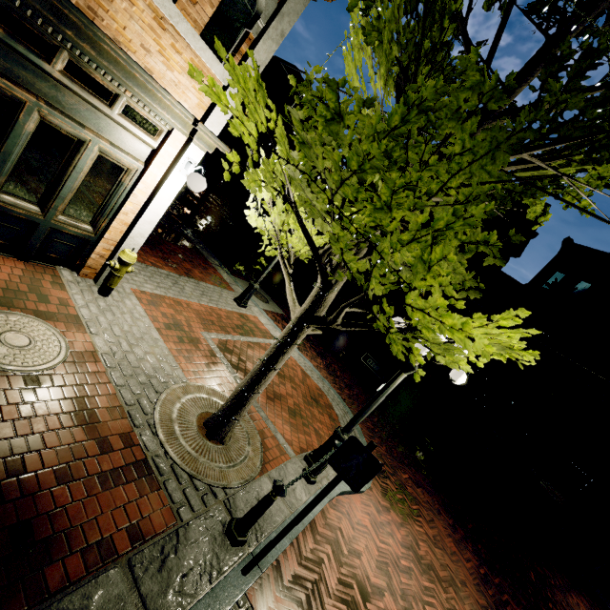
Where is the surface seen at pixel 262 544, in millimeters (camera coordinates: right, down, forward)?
(-507, 2866, 3646)

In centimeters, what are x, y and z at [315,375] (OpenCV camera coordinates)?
(35, 225, 978)

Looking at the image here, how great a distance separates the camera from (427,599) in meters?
5.06

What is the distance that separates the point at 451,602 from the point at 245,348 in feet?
20.6

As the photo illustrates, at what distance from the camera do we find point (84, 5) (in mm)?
3418

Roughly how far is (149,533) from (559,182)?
650cm

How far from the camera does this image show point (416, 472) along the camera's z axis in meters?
9.23

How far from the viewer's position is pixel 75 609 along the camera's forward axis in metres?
2.23

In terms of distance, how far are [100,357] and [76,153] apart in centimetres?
295

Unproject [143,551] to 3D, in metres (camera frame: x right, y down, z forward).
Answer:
(-1.48, 2.26, 2.79)

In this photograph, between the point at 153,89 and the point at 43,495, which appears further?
the point at 153,89

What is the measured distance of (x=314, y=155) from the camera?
2.15m

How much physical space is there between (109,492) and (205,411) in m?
1.85

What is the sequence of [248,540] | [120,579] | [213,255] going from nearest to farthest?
[120,579] → [248,540] → [213,255]

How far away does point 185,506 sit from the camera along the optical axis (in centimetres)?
339

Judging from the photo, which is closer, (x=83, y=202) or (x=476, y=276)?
(x=83, y=202)

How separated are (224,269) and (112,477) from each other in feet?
31.3

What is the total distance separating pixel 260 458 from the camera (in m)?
4.81

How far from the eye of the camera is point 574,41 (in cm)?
6944

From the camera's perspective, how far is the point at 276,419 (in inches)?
239

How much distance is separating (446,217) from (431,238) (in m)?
0.26

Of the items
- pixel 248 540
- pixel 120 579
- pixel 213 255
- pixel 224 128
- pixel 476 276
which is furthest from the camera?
pixel 224 128

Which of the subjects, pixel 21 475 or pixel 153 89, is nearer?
pixel 21 475
